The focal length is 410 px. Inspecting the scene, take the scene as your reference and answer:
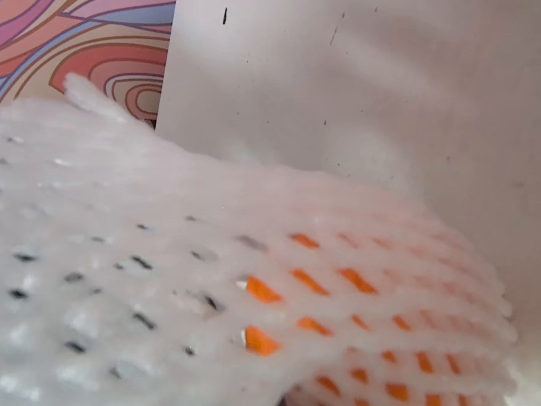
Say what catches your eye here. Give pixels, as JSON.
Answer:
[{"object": "orange", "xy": [263, 290]}]

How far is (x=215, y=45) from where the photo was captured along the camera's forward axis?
39.3 centimetres

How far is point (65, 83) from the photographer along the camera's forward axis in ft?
1.928

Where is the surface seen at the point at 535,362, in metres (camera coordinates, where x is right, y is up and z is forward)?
(0.081, -0.045, 0.132)

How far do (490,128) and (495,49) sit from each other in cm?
2.6

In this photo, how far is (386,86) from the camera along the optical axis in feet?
0.618

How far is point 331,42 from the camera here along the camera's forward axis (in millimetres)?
226

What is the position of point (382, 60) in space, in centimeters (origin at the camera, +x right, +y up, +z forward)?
(5.2, 6.3, 19.1)

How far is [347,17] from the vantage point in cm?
21.5

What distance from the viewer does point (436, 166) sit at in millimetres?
164

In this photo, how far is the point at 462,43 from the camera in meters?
0.155

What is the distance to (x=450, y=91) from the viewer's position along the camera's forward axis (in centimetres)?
15.9
